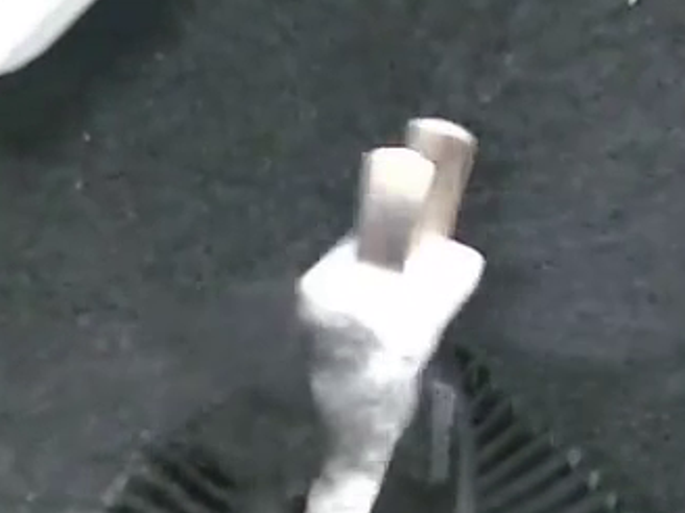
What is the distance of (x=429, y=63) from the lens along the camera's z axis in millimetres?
106

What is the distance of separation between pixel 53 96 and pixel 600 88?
6.2 cm

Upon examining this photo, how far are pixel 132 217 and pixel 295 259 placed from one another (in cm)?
2.0

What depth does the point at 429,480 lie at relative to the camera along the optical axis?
0.126 m

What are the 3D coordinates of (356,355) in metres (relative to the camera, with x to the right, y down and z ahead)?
(0.002, 0.011, 0.107)

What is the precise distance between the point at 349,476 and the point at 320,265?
0.088ft

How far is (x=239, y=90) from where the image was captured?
0.356 feet

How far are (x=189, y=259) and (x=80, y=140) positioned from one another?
0.019m

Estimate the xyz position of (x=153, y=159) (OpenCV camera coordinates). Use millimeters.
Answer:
(-22, -11, 112)

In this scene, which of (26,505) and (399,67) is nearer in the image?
(399,67)

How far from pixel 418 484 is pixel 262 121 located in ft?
0.174

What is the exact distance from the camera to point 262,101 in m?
0.109

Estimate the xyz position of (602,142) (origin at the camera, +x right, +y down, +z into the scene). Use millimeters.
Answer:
(30, -13, 109)

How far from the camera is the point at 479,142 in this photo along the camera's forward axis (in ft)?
0.360

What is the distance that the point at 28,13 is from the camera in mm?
89

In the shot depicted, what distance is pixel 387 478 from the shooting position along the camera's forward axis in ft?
0.415

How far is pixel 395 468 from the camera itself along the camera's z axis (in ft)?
0.410

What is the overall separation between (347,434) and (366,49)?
4.5 cm

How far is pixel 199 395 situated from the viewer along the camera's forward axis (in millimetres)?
123

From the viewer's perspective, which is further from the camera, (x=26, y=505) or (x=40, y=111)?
(x=26, y=505)
